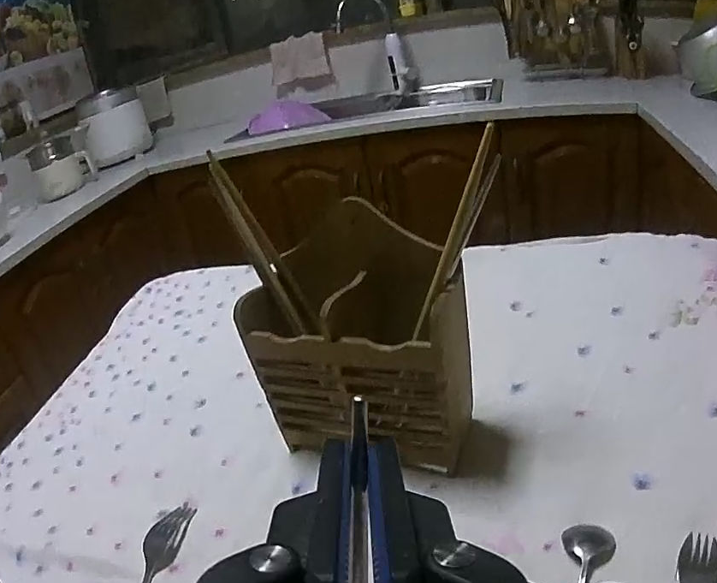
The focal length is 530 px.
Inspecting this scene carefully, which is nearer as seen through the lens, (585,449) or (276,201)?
(585,449)

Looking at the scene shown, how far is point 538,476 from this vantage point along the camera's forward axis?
1.113 feet

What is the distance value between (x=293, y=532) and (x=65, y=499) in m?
0.430

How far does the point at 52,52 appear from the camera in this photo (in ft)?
6.168

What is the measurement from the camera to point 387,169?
137.0cm

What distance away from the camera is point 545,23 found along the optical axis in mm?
1368

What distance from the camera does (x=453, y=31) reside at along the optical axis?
1615mm

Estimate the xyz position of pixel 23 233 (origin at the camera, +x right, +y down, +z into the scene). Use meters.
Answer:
(-0.917, -0.171, 1.232)

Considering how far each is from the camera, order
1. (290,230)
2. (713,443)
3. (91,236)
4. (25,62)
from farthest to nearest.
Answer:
(25,62)
(290,230)
(91,236)
(713,443)

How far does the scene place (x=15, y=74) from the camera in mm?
1699

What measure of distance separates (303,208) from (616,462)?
1262 mm

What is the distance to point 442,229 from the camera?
1407mm

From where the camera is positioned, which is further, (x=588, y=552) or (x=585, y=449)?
(x=585, y=449)

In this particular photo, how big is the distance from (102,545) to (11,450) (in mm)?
222

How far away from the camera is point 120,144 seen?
1717 millimetres

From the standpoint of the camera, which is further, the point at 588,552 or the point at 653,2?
the point at 653,2

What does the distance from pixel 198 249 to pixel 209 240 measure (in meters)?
0.058

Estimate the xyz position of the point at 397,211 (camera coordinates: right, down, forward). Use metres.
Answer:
(0.106, -0.218, 1.418)

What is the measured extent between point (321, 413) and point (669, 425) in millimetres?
269

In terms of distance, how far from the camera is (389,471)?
4.10 inches

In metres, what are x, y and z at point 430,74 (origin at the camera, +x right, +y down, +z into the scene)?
(0.249, -0.751, 1.702)

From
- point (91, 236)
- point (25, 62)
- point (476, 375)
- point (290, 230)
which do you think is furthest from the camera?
point (25, 62)

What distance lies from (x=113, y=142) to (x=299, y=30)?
839 mm
